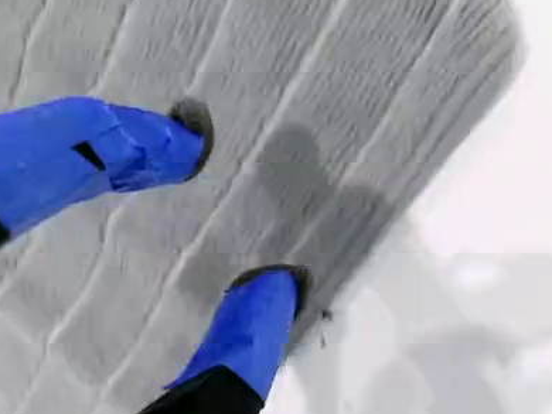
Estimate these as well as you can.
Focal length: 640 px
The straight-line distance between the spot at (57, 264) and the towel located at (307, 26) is 0.121 metres.
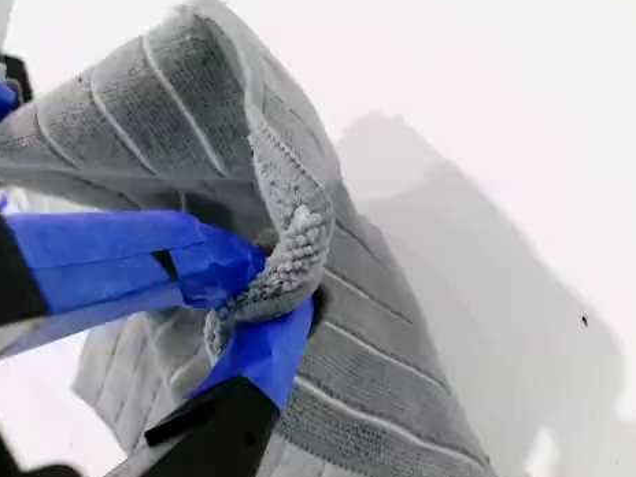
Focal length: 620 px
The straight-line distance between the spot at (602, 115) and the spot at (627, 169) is 0.021 metres.
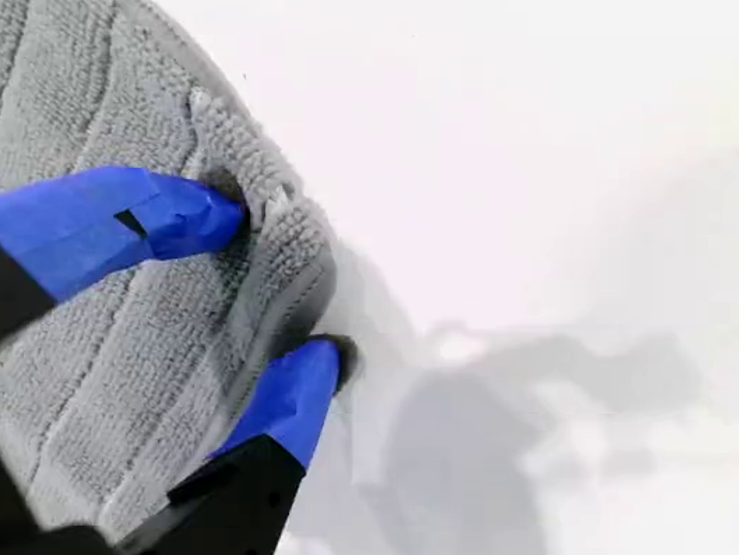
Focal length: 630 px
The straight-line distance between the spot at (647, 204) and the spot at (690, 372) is 0.033 metres.
